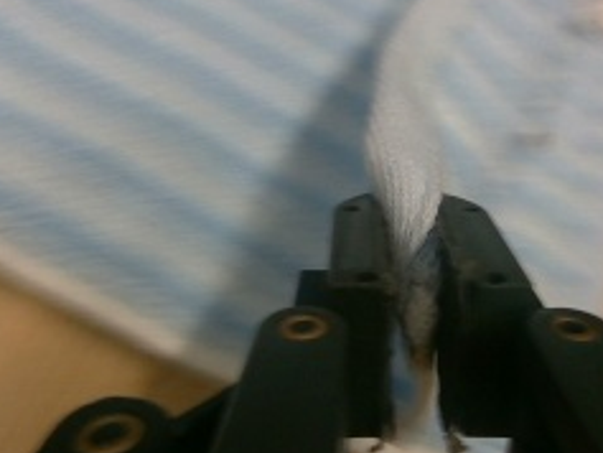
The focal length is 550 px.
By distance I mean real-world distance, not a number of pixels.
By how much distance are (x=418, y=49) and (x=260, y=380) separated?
0.164 meters

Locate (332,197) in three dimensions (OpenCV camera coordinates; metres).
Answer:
(0.010, -0.009, 0.167)

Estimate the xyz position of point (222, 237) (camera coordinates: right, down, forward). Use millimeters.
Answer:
(-21, 3, 153)

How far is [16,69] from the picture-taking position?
0.161m

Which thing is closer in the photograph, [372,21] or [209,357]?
[209,357]

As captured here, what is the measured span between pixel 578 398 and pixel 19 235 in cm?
13.1

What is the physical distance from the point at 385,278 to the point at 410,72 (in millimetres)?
126

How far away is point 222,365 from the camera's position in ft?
0.465

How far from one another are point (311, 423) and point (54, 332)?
10.0cm

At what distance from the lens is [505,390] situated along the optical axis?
79mm

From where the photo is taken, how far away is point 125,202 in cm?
15.0

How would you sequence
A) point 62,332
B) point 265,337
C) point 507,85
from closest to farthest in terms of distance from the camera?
1. point 265,337
2. point 62,332
3. point 507,85

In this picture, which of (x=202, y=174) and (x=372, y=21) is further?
(x=372, y=21)

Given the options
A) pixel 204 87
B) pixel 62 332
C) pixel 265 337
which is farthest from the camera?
pixel 204 87

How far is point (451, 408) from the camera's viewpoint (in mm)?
82

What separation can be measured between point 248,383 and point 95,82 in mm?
126

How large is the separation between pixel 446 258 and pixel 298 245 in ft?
0.236

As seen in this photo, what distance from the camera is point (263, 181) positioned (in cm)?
16.2

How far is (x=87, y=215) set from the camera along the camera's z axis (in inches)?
5.77

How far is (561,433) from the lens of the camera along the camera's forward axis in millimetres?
60

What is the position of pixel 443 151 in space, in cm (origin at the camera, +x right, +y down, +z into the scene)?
(4.8, -2.5, 18.0)

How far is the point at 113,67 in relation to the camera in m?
0.167
